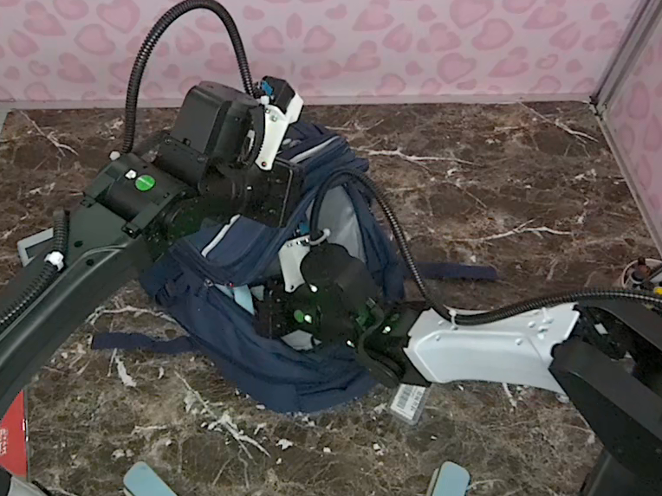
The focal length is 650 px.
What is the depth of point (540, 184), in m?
1.11
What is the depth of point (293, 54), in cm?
118.8
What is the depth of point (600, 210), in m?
1.07
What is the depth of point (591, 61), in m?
1.20
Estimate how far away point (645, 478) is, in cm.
49.0
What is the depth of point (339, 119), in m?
1.21
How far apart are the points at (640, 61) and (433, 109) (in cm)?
36.6
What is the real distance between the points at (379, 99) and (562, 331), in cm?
78.8
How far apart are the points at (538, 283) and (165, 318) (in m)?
0.56
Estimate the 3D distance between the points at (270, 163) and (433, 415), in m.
0.45
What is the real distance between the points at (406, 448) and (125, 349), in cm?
40.4
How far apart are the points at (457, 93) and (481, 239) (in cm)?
34.2
